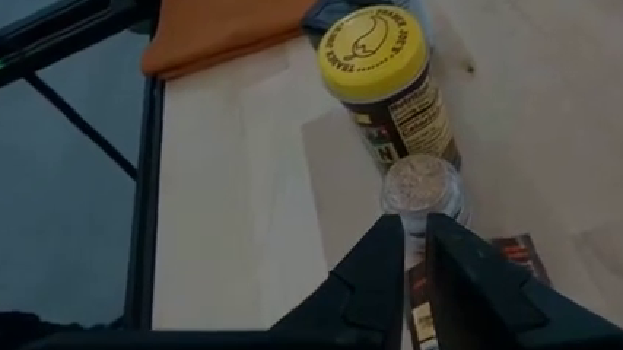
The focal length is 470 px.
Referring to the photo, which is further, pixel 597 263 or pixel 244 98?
pixel 244 98

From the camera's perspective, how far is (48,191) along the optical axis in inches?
68.06

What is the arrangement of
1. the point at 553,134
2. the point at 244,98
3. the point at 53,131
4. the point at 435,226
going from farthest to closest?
the point at 53,131 > the point at 244,98 > the point at 553,134 > the point at 435,226

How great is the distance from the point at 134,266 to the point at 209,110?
13.5 centimetres

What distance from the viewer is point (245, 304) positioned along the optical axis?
290 mm

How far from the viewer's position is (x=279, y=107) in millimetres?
368

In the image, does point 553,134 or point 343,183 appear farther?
point 343,183

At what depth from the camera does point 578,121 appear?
0.846 feet

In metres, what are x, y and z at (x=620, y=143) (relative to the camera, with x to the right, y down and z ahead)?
(0.170, -0.017, 0.241)

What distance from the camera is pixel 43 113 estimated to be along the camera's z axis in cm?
203.5

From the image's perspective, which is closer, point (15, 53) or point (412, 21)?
point (412, 21)

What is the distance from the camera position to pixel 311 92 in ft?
1.184

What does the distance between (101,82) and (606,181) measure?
1.980m

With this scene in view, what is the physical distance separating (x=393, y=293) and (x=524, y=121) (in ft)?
0.791

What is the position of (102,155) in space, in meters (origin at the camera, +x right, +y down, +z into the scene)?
(-0.713, -0.071, 1.722)

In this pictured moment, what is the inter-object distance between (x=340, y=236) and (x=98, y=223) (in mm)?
1423

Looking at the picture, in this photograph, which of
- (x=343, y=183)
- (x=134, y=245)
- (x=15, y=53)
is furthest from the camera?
(x=15, y=53)

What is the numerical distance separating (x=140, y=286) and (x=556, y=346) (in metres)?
0.319

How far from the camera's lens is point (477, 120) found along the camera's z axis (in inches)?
11.30

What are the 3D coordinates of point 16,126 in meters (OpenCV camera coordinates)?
(-1.194, -0.203, 2.065)

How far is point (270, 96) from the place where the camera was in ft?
1.239

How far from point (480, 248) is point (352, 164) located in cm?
22.9

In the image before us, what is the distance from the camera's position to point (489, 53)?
31.0cm
